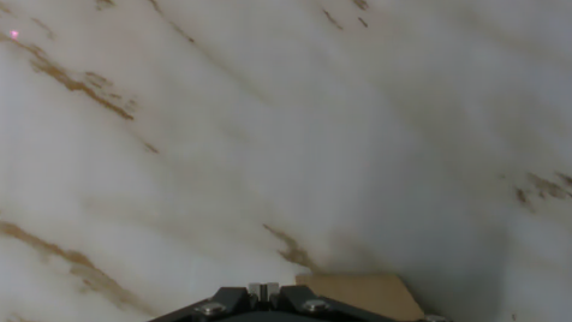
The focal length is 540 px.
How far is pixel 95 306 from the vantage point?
0.30 metres

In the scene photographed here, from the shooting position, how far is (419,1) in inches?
11.30

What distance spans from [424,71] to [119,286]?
0.20m

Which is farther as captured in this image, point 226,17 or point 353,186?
point 353,186

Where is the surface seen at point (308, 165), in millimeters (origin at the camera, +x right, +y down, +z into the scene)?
(12, 2, 298)

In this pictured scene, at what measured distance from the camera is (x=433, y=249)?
313 millimetres

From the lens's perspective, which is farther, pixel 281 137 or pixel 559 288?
pixel 559 288

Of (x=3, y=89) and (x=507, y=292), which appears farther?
(x=507, y=292)

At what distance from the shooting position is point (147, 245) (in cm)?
30.0

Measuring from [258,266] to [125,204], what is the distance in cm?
8.1

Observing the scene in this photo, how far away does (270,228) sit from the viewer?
11.95 inches

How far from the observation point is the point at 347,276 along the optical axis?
309mm

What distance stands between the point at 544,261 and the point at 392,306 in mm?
108

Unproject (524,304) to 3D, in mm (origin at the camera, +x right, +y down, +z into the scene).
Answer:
(138, 83, 323)

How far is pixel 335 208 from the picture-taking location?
11.97 inches

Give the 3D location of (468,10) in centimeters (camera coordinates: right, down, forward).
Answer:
(9.7, -8.0, 29.0)

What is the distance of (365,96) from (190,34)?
0.326ft

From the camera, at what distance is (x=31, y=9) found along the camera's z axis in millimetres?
273

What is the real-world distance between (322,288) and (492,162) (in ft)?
0.39

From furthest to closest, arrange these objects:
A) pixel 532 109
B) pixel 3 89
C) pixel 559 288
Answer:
pixel 559 288 > pixel 532 109 > pixel 3 89

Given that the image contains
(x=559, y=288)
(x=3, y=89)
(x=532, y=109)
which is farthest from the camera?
(x=559, y=288)

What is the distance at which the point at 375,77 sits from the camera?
292 mm
